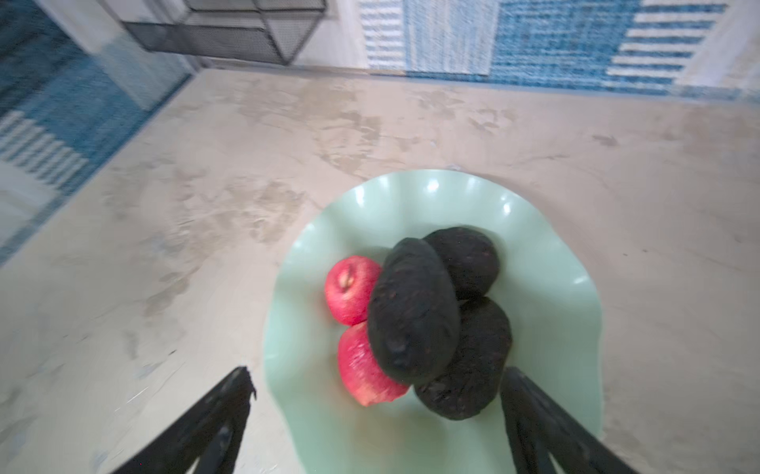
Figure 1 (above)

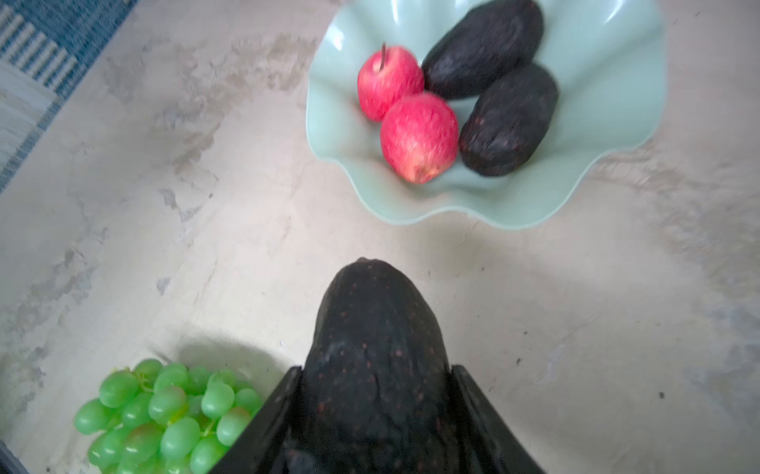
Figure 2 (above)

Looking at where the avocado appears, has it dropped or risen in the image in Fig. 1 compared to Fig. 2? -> Dropped.
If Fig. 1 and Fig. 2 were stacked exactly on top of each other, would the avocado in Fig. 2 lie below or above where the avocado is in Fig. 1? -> Above.
